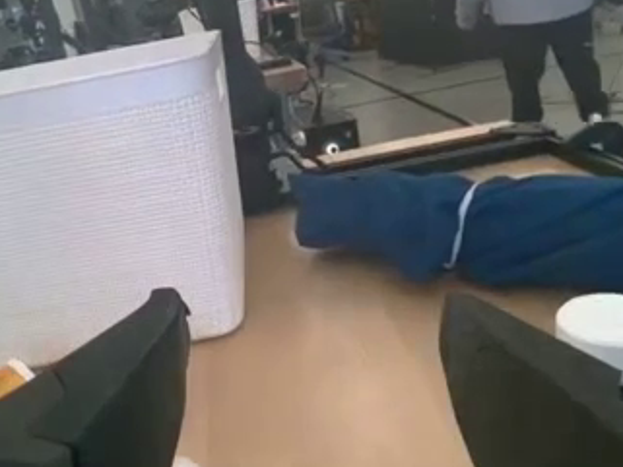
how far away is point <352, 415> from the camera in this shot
38.8 centimeters.
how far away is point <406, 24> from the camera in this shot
546.2 centimeters.
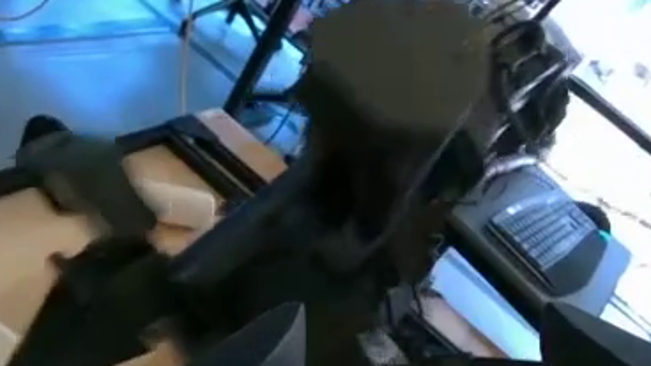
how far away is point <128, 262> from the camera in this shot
19.8 centimeters.
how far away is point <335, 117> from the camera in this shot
20.3 centimeters.
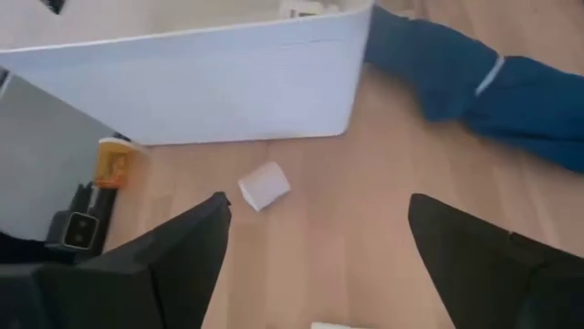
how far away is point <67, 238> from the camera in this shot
36.4 centimeters.
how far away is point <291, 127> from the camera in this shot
38.2 centimeters.
